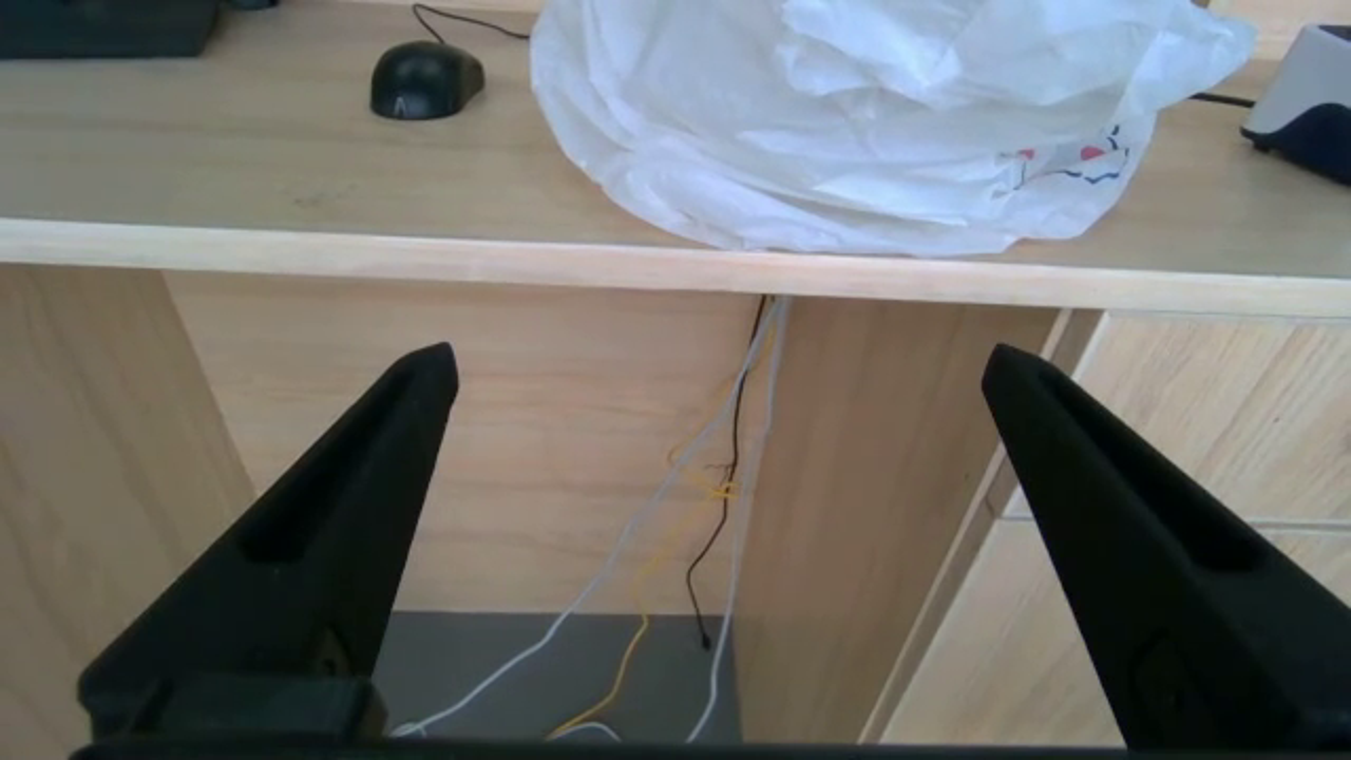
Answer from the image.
Determine whether the black mouse is wider than 27 mm. Answer yes or no.
Yes

